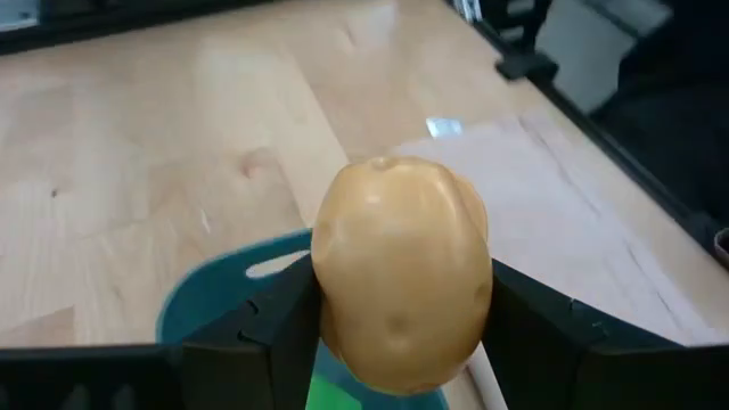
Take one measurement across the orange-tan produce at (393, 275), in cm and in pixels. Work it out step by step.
Real span ~ 3.9 cm
Opposite edges: (319, 284), (491, 264)
Span in the image = sqrt((491 - 319)**2 + (284 - 264)**2) = 173 px
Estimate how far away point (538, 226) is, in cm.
22.9
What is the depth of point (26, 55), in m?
0.35
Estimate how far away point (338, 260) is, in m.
0.08
